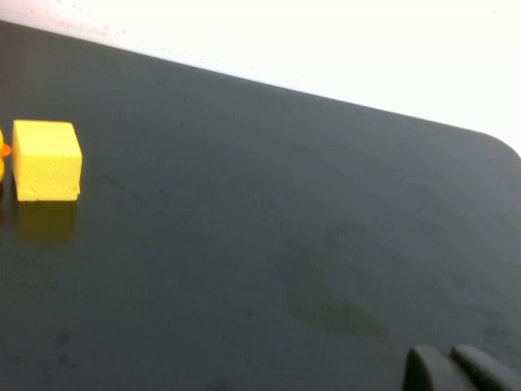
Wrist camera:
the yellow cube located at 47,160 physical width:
5.2 cm
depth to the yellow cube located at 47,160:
43.3 cm
